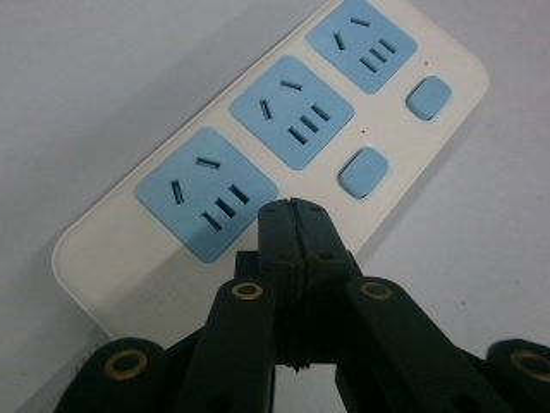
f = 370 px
- Order the spot at x=239, y=172 and the spot at x=466, y=276 by distance to the camera: which is closest? Format: JSON
- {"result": "spot at x=239, y=172"}
- Order the spot at x=86, y=54 and the spot at x=169, y=240 by distance to the camera: which is closest? Format: JSON
- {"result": "spot at x=169, y=240"}
- Order the spot at x=301, y=257 and the spot at x=43, y=59 by distance to the camera: which is closest? Format: JSON
- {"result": "spot at x=301, y=257"}
- Say how far the spot at x=169, y=240 is from the spot at x=466, y=276. (in centimetres) Roughly is fine. Format: JSON
- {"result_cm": 12}
- depth from camera for the spot at x=114, y=150
(in centimetres) Roughly is fine. Format: JSON
- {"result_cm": 15}
